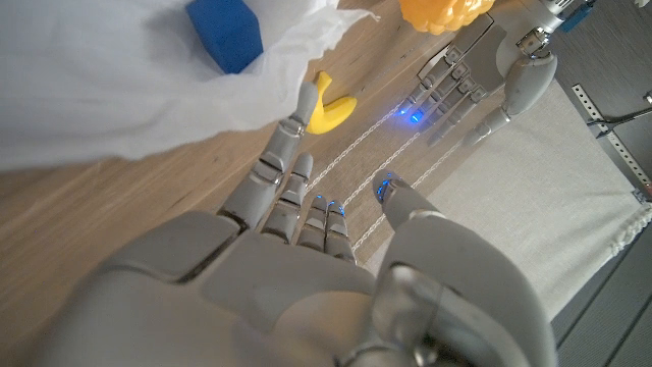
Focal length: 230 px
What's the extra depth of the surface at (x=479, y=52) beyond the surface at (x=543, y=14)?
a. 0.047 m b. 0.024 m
a

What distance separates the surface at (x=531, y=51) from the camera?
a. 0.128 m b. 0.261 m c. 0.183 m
b

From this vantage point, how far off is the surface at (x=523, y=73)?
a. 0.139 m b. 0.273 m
b

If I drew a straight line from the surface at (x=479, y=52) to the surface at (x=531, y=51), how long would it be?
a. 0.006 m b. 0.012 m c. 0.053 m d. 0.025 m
c

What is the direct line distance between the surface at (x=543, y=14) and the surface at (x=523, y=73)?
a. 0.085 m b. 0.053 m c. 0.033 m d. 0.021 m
b

